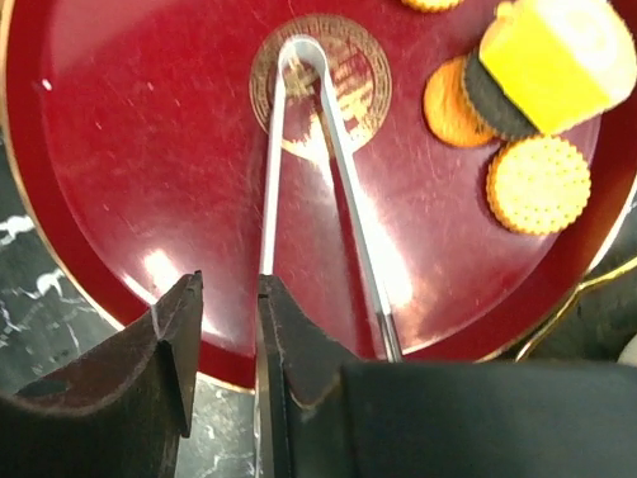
Question: Relative to the red plate @ (157, 0), is steering to the right a move away from or toward it?
Answer: Away from

Question: If you kept only the pixel columns with index below width / 2, would the part of the red plate @ (157, 0) still be visible?
Answer: Yes

Question: If the round yellow biscuit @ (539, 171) were knocked straight sideways toward the closer of the photo's left and right edges, which edge would it head for, right or left?
Answer: Right

